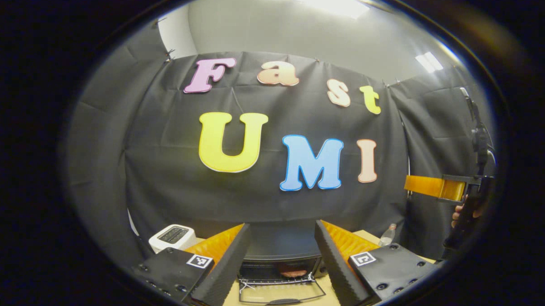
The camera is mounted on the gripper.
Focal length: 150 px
Q1. Need to know the nearer one: pixel (303, 257) or pixel (374, 190).
A1. pixel (303, 257)

Q2. What's the depth to the oven at (279, 260)? Round it.
A2. approx. 0.30 m

Q3. distance from camera to pixel (354, 103)? Round it.
A3. approx. 0.81 m

Q4. Tell me the distance between the camera and pixel (373, 205). Round it.
A4. approx. 0.75 m

Q5. When you look at this photo, can you tell me which of the two, pixel (293, 258) or pixel (217, 87), is positioned farther away from the camera that took it?
A5. pixel (217, 87)

